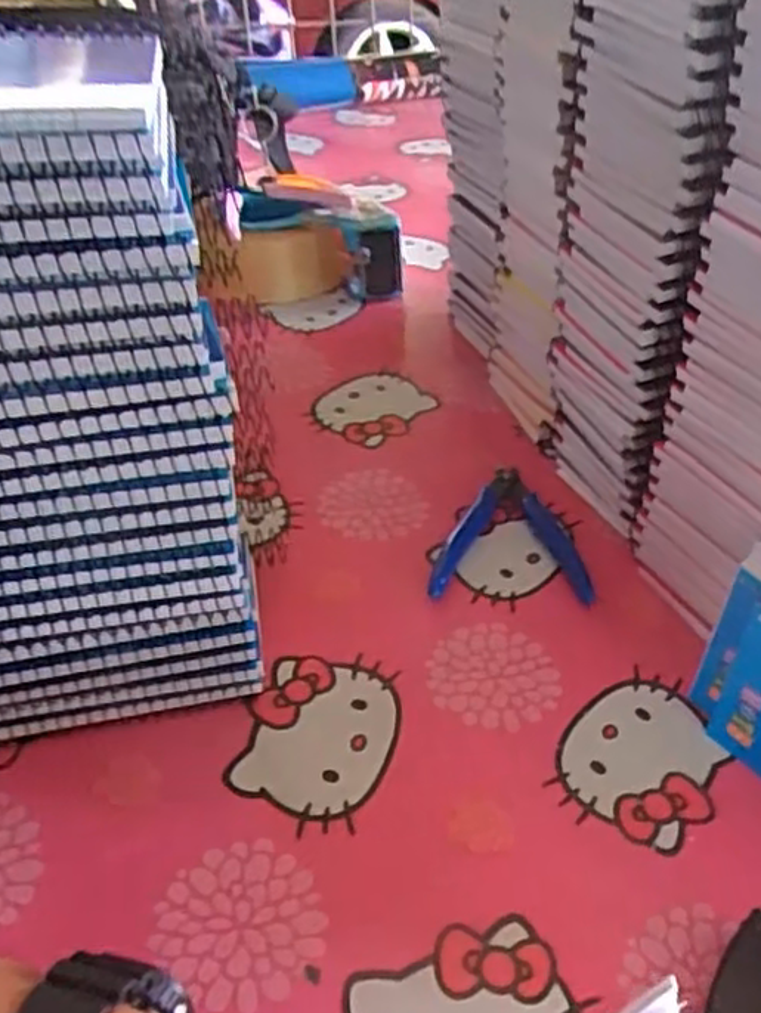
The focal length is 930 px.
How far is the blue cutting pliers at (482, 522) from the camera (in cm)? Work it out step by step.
Edge pixels: (427, 584), (592, 584)
Actual size parallel to the image plane ≈ 9.4 cm
Size in pixels = 592 − 427 = 165 px
Distance from the camera = focal length × actual size / size in pixels = 930 × 9.4 / 165 = 53.0 cm
